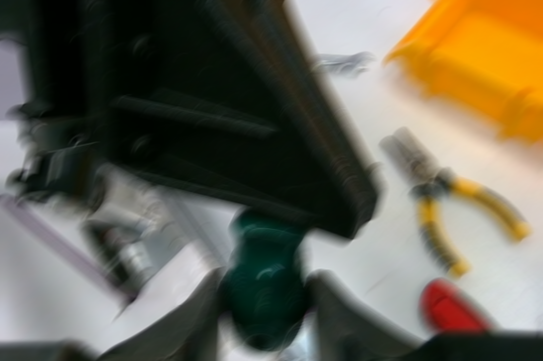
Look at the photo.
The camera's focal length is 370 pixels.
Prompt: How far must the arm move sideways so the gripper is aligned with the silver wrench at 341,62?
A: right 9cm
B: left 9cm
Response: A

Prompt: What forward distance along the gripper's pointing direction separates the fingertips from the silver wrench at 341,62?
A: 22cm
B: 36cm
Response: B

